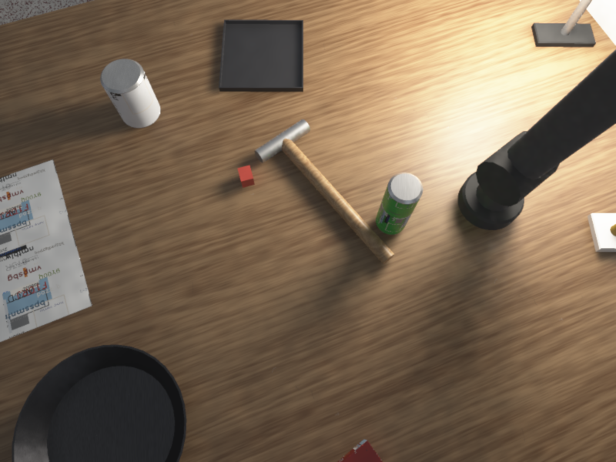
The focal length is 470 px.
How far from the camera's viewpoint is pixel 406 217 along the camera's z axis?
74.9cm

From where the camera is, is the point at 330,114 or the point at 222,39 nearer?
the point at 330,114

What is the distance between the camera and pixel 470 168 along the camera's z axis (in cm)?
86.7

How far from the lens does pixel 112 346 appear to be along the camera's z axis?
69.7 centimetres

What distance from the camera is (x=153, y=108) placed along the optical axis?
86.8cm

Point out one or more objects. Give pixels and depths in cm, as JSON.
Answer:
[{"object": "hammer", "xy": [323, 185], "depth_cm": 82.2}, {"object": "tray", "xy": [262, 56], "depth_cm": 95.5}, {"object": "can", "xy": [130, 92], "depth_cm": 79.8}, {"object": "block", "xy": [246, 176], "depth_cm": 82.8}]

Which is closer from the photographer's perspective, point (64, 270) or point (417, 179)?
point (417, 179)

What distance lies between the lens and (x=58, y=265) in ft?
2.590

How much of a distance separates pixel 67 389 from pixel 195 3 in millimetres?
800

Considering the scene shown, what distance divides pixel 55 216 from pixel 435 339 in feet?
2.234

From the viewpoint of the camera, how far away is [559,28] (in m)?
0.975

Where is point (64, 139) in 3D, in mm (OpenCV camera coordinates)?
(-459, -172, 881)

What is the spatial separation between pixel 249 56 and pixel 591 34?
71.0cm

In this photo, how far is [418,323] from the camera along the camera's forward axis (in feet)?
2.492

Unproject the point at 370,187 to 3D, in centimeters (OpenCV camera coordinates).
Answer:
(11.4, -7.9, 85.0)

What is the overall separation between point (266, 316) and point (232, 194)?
0.753 feet

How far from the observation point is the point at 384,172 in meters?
0.862
